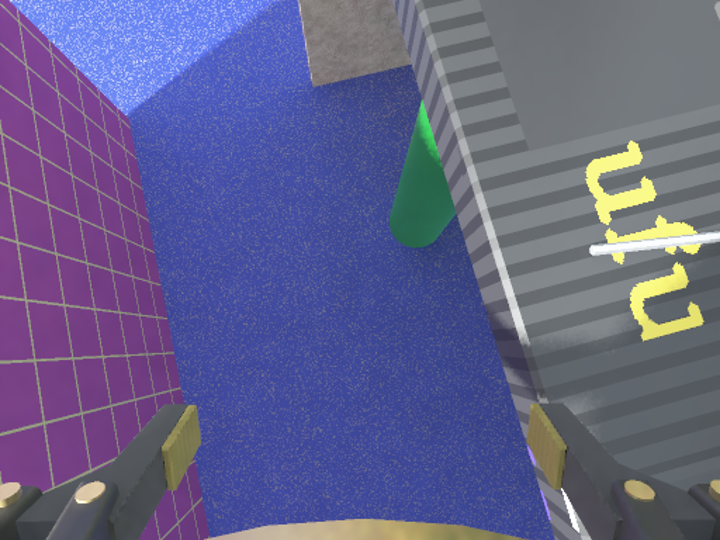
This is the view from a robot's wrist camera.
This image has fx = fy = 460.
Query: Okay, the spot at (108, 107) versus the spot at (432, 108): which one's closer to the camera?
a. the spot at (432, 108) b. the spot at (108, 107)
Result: a
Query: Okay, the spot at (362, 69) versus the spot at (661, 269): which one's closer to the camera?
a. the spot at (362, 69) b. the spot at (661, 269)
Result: b
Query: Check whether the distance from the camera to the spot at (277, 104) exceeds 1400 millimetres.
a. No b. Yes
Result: a
